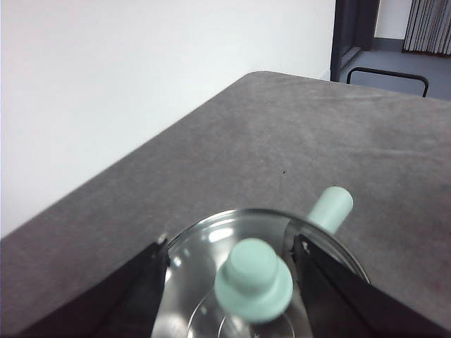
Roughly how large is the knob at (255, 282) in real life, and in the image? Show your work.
Physical size ≈ 4.6 cm
Edges: (224, 263), (289, 304)
Size in pixels = √((289 − 224)² + (304 − 263)²) = 77 px
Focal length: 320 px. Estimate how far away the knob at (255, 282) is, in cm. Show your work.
Depth = focal length × physical size ÷ size in pixels = 320 × 4.6 ÷ 77 = 19.1 cm
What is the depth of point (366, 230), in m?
0.435
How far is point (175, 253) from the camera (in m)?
0.258
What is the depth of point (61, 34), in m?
0.464
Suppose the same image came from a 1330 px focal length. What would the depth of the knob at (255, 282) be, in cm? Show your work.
Depth = focal length × physical size ÷ size in pixels = 1330 × 4.6 ÷ 77 = 79.5 cm
